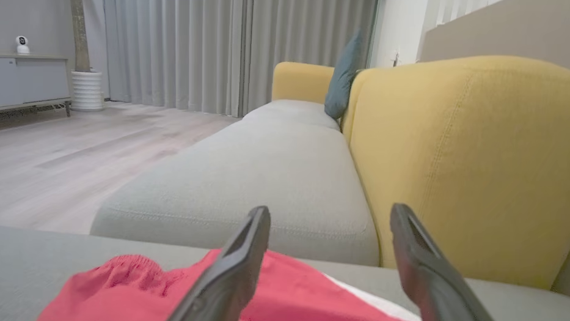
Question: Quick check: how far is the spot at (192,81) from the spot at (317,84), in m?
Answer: Roughly 1.713 metres in a straight line.

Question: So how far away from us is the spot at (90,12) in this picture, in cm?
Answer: The depth is 347.5 centimetres.

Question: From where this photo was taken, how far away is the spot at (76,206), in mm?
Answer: Maybe 1276 millimetres.

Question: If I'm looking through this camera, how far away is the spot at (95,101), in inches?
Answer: Close to 126.2 inches.

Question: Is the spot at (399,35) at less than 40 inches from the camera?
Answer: No

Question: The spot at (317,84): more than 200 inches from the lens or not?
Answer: No

